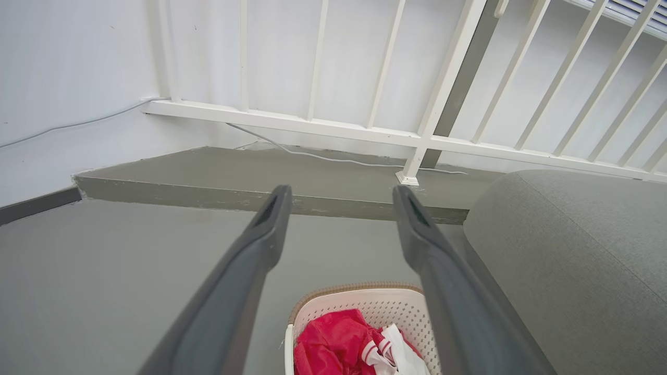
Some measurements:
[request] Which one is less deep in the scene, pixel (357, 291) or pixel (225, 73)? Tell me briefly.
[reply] Pixel (357, 291) is closer.
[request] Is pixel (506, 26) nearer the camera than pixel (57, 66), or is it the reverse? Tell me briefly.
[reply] Pixel (57, 66), it seems.
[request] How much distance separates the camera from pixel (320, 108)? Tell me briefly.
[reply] Around 99.3cm.
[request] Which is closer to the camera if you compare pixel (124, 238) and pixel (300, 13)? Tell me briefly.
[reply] pixel (124, 238)
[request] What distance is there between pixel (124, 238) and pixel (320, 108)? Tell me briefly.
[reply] About 73.7cm, straight-line.
